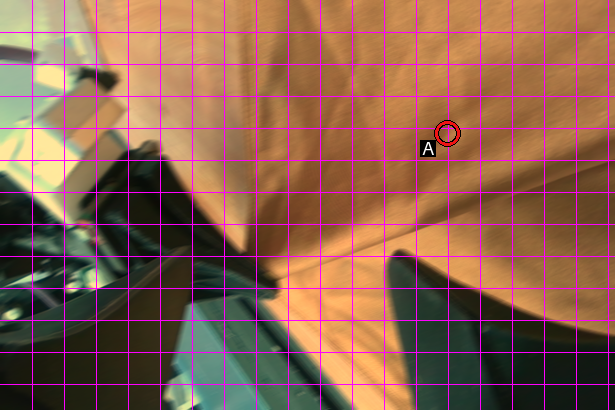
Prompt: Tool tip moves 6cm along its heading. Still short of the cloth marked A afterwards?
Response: no

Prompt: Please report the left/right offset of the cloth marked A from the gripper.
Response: 6cm to the right

